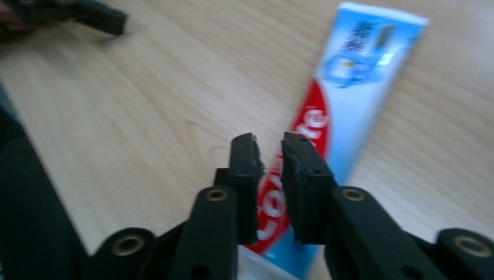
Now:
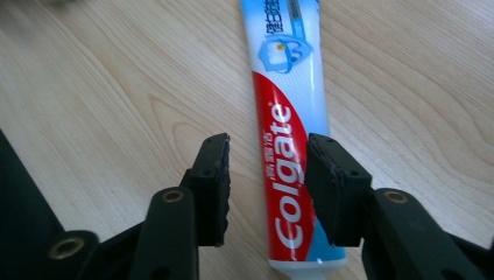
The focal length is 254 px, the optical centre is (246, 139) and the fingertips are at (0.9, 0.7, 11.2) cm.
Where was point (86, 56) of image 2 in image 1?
[126, 85]
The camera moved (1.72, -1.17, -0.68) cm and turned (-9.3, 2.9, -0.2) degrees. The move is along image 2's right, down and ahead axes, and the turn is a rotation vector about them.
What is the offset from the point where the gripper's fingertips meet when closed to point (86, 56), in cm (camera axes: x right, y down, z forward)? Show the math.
Match in image 1: (126, 85)
Lens distortion: small
Without the rotation = (126, 85) rotated by (9.3, -2.9, 0.2) degrees = (103, 37)
Shift in y = 37 - 56 = -19 px
Pixels from centre = 37 - 139 = -102 px
Depth = (focal length × move down - pixels from centre × move ahead) / shift = (254 × (-1.17) - (-102) × (-0.68)) / (-19) = (-297.18 - 69.36) / (-19) = -366.54 / (-19) = 19.3 cm
Right of the camera ≈ -12.3 cm
Down from the camera ≈ -6.4 cm
From the fingertips = (right, down, depth) - fingertips = (-12.3, -6.4, 19.3) - (0.9, 0.7, 11.2) = (-13.2, -7.1, 8.1) cm
Between the fingers? no
